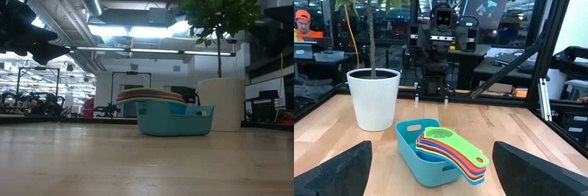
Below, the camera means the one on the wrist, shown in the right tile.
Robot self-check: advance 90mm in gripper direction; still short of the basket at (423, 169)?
yes
